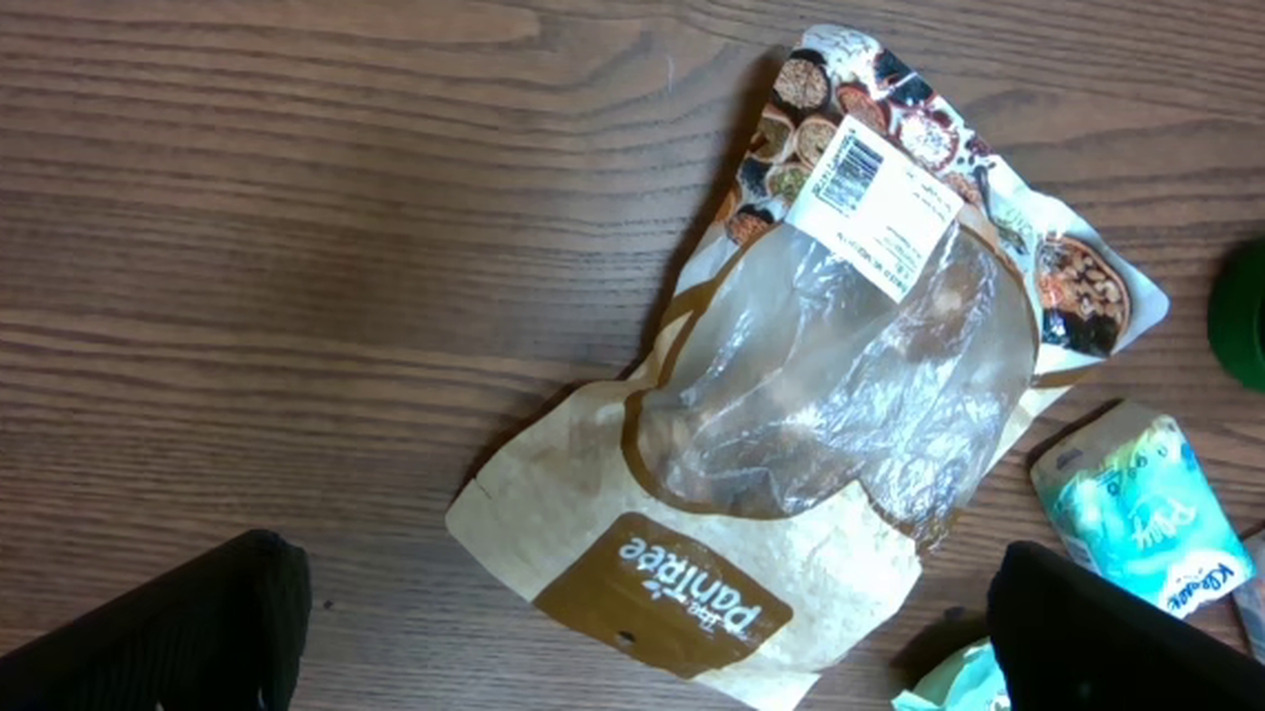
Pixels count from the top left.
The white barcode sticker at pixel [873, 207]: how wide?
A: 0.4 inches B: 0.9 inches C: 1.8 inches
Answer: C: 1.8 inches
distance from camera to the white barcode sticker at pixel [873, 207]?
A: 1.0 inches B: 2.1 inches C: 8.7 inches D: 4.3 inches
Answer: C: 8.7 inches
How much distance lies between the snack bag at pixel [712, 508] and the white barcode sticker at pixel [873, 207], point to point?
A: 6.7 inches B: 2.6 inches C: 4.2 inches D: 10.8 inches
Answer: C: 4.2 inches
